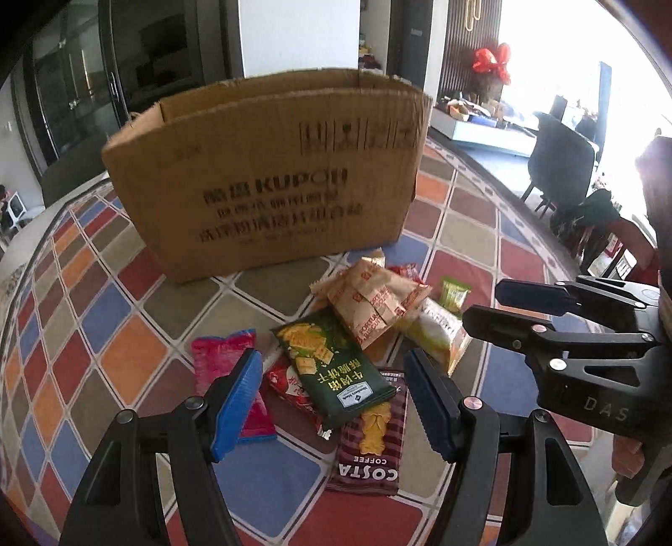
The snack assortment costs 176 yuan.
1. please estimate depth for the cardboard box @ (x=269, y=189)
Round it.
Approx. 17 centimetres.
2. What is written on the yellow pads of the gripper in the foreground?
The pads are blue, not yellow, and show no writing
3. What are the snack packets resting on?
A colorful tiled tabletop
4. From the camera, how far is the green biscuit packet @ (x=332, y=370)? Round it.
Approx. 15 centimetres.
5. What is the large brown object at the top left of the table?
A cardboard box
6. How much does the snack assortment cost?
The snack assortment costs 176 yuan.
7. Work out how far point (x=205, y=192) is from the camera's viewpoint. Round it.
Approx. 15 centimetres.
